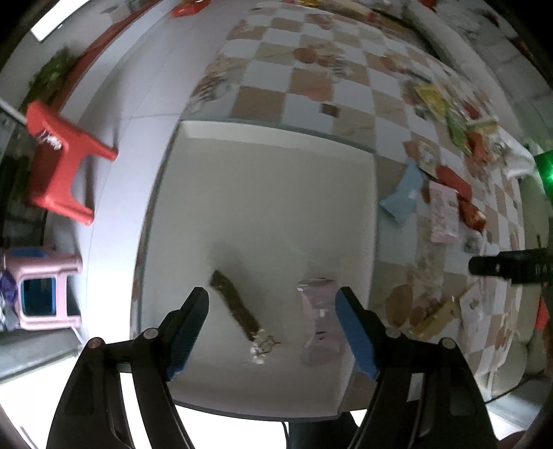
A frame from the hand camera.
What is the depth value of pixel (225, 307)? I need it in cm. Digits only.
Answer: 19.1
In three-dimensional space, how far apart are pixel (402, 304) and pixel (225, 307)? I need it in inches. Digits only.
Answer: 7.8
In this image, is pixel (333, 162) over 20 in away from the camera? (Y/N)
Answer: N
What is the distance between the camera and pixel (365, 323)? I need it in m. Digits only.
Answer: 0.077
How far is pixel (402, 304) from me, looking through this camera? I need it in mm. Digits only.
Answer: 207
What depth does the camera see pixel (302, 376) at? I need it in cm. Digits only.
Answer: 18.6
